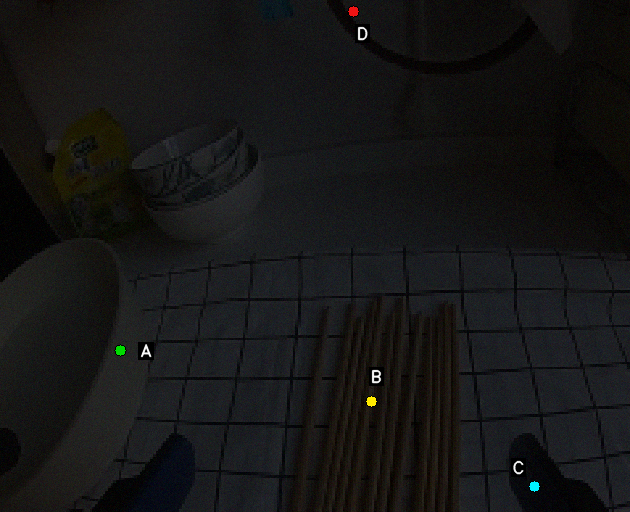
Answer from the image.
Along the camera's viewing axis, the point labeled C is 75 millimetres out.
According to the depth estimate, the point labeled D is 361 millimetres from the camera.
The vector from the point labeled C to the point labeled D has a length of 433 millimetres.
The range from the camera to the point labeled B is 263 millimetres.
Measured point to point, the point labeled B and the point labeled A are 191 millimetres apart.
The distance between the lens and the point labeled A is 260 millimetres.
